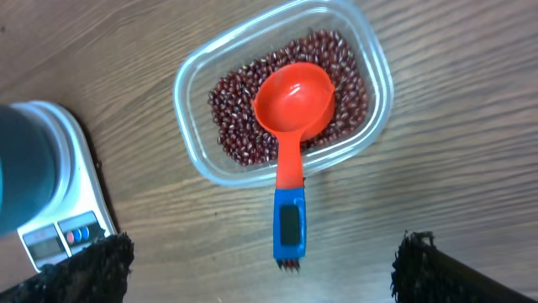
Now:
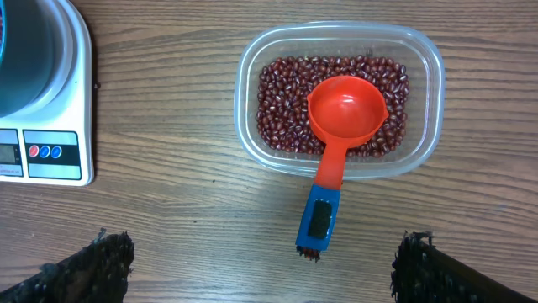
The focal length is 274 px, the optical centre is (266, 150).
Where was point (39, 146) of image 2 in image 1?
[72, 231]
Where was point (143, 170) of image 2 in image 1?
[156, 224]
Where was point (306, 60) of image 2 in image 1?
[245, 68]
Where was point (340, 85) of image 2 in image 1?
[284, 78]
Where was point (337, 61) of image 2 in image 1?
[274, 56]
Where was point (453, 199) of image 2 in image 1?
[468, 147]
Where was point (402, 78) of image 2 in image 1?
[339, 44]
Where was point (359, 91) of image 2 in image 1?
[303, 76]
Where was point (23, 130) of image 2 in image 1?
[58, 223]
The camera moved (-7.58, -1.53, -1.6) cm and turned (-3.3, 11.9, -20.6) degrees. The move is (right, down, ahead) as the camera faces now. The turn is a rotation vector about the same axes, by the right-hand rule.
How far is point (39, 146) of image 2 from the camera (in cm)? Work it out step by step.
Same point in image 1: (72, 231)
Lens distortion: small
Without the rotation = (72, 231) rotated by (3.3, -11.9, 20.6) degrees = (-45, 130)
Shift in x = -45 - 39 = -84 px
Pixels from centre = -45 - 266 = -311 px
Depth = (focal length · move right - pixels from centre · move ahead) / shift = (274 · (-7.58) - (-311) · (-1.6)) / (-84) = (-2076.92 - 497.6) / (-84) = -2574.52 / (-84) = 30.6 cm
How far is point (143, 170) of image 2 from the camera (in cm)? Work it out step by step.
Same point in image 1: (156, 224)
Lens distortion: small
Without the rotation = (156, 224) rotated by (3.3, -11.9, 20.6) degrees = (66, 157)
Shift in x = 66 - 143 = -77 px
Pixels from centre = 66 - 266 = -200 px
Depth = (focal length · move right - pixels from centre · move ahead) / shift = (274 · (-7.58) - (-200) · (-1.6)) / (-77) = (-2076.92 - 320) / (-77) = -2396.92 / (-77) = 31.1 cm
